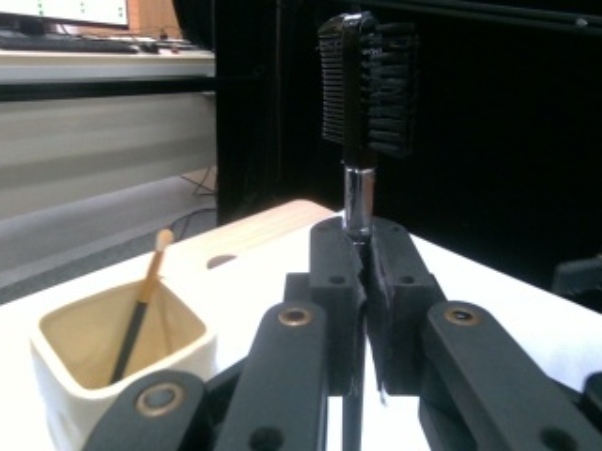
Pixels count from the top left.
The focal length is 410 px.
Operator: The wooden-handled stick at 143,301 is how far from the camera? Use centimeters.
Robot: 26.1 centimeters
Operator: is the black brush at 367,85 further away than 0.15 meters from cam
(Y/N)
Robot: N
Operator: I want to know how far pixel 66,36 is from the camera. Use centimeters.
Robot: 148.9 centimeters
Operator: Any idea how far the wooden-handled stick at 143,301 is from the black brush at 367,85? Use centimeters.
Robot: 22.3 centimeters
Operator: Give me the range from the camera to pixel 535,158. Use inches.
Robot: 39.7 inches
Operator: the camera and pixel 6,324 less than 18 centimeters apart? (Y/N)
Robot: N
